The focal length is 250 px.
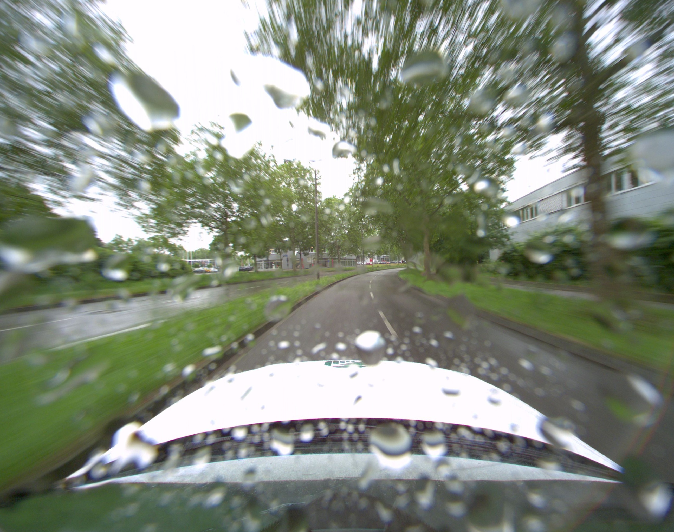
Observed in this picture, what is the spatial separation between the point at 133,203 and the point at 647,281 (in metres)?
26.6

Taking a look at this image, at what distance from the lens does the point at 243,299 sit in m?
9.30

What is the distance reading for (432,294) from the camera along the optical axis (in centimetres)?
1302

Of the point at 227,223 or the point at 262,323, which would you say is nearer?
the point at 262,323

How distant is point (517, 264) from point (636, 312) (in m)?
16.8

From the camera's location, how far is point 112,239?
173ft

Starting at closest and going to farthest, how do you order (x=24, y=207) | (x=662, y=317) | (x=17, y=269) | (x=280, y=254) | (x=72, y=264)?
1. (x=662, y=317)
2. (x=24, y=207)
3. (x=17, y=269)
4. (x=72, y=264)
5. (x=280, y=254)

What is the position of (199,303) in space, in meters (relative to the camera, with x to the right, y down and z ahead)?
(-3.62, 0.98, 6.41)

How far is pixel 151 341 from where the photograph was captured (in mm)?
4314

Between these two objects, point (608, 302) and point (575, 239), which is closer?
point (608, 302)

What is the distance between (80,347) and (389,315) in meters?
6.79

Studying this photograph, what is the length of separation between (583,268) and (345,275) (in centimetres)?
2140

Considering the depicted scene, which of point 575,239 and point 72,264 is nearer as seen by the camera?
point 575,239

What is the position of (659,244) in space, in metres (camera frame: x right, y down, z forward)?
(12.23, -0.77, 9.71)

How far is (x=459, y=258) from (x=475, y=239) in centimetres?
777

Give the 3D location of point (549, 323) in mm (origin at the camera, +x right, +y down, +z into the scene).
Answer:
(4689, 1318, 5704)

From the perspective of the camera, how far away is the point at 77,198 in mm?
12457

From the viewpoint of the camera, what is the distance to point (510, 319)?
6534 millimetres

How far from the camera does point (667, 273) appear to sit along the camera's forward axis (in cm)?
973

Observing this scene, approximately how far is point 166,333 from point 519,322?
7826mm

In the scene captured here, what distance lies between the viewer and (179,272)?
107 feet

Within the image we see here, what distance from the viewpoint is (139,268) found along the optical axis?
982 inches

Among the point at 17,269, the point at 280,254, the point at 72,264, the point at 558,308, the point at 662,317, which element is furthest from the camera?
the point at 280,254
